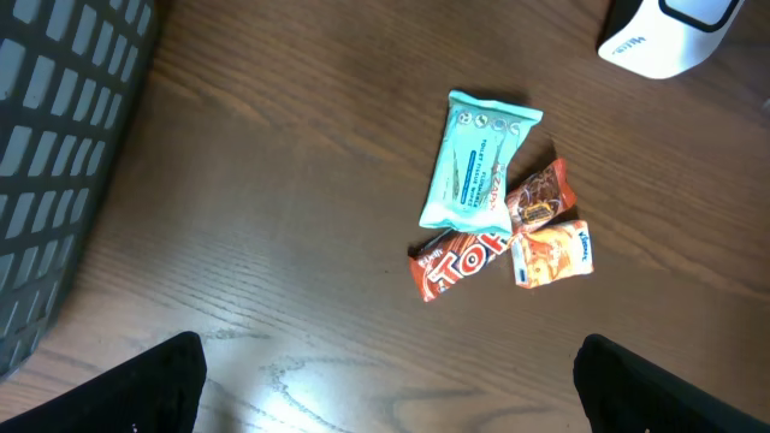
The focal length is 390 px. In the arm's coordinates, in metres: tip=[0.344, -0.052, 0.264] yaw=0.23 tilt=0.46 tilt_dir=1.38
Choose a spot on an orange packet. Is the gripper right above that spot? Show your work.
Orange packet: pixel (551, 250)
Going straight down, the gripper lands at: (328, 242)
Error right in the picture ≈ 0.209 m
Error up in the picture ≈ -0.007 m
Picture right, in the arm's axes = (cos(yaw), sin(yaw)) = (cos(0.23), sin(0.23)) = (0.974, 0.228)
Picture up, in the arm's axes = (-sin(yaw), cos(yaw)) = (-0.228, 0.974)
Move = error right · picture right + error up · picture up = 0.209 · (0.974, 0.228) + (-0.007) · (-0.228, 0.974) = (0.205, 0.041) m
Target = tip + move = (0.344, -0.052) + (0.205, 0.041) = (0.549, -0.011) m
Distance to move = √(0.205² + 0.041²) = 0.209 m
Lined up (within 0.02 m)? 0.209 ≥ 0.02, so no
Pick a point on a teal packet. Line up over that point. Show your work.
Teal packet: pixel (490, 125)
Going straight down, the gripper lands at: (328, 242)
Error right in the picture ≈ 0.139 m
Error up in the picture ≈ 0.106 m
Picture right, in the arm's axes = (cos(yaw), sin(yaw)) = (cos(0.23), sin(0.23)) = (0.974, 0.228)
Picture up, in the arm's axes = (-sin(yaw), cos(yaw)) = (-0.228, 0.974)
Move = error right · picture right + error up · picture up = 0.139 · (0.974, 0.228) + 0.106 · (-0.228, 0.974) = (0.111, 0.135) m
Target = tip + move = (0.344, -0.052) + (0.111, 0.135) = (0.455, 0.083) m
Distance to move = √(0.111² + 0.135²) = 0.175 m
Lined up already (within 0.02 m)? 0.175 ≥ 0.02, so no
